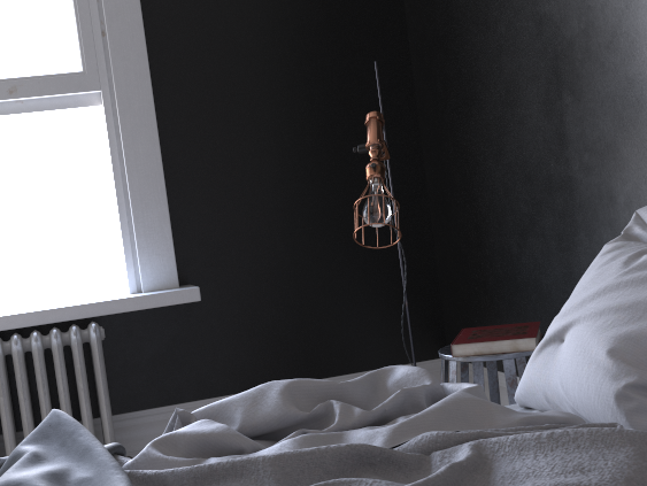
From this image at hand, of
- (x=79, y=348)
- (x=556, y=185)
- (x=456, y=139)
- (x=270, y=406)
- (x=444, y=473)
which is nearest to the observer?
(x=444, y=473)

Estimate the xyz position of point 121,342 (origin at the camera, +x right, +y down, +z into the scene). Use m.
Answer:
(-1.00, 0.49, 5.00)

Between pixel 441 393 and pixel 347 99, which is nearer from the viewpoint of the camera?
pixel 441 393

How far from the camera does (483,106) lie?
4642mm

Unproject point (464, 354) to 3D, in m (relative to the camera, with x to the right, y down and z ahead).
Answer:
(0.46, 0.36, 3.32)

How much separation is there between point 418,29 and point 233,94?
1007mm

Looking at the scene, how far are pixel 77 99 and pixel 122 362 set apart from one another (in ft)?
4.27

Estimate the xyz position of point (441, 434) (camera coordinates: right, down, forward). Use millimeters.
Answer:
(233, 378, 2007)

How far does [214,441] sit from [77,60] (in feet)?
10.0

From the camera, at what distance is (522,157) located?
171 inches

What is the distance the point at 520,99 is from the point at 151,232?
1.84 metres

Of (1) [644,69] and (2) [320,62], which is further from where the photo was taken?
(2) [320,62]

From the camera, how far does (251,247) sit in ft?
17.0

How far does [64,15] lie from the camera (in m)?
4.84

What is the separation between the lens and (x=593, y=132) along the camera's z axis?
378cm

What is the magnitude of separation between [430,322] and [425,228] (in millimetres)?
502

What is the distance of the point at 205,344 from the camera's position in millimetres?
5108

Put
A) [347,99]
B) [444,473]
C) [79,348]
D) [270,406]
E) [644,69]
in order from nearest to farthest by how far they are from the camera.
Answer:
[444,473] → [270,406] → [644,69] → [79,348] → [347,99]

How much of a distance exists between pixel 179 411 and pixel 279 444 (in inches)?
14.5

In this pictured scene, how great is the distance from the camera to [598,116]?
3.74m

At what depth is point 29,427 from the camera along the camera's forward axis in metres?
4.51

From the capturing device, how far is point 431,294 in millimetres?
5436

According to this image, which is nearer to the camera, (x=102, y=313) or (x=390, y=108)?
(x=102, y=313)
